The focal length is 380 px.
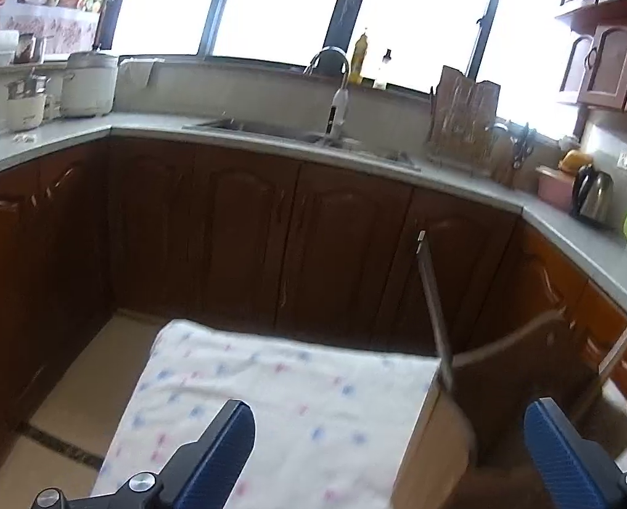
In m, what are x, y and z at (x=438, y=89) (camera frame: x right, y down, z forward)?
(0.448, -0.644, 1.341)

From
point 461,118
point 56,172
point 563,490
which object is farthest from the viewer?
point 461,118

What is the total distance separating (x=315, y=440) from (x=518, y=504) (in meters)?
0.174

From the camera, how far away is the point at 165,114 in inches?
63.48

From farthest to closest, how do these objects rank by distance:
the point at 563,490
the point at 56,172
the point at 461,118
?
1. the point at 461,118
2. the point at 56,172
3. the point at 563,490

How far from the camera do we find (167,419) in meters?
0.299

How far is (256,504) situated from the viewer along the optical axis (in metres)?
0.238

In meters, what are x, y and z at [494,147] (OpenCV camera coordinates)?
(0.699, -0.446, 1.400)

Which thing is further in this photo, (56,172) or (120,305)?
(120,305)

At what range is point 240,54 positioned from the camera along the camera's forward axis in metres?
1.595

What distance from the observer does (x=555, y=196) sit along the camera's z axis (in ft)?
4.332

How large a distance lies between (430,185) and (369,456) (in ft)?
2.780

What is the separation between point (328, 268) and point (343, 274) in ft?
0.163

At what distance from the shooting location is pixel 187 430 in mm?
292

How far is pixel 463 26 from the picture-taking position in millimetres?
1338

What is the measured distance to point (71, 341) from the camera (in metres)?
1.206

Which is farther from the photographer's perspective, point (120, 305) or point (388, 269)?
point (120, 305)

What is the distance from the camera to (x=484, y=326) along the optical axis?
41.37 inches

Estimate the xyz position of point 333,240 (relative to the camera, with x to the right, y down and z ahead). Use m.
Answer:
(0.058, -0.040, 1.136)

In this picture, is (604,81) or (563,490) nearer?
(563,490)

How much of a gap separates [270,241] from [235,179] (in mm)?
219

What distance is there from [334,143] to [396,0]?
2.310ft

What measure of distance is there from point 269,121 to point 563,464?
5.300 feet
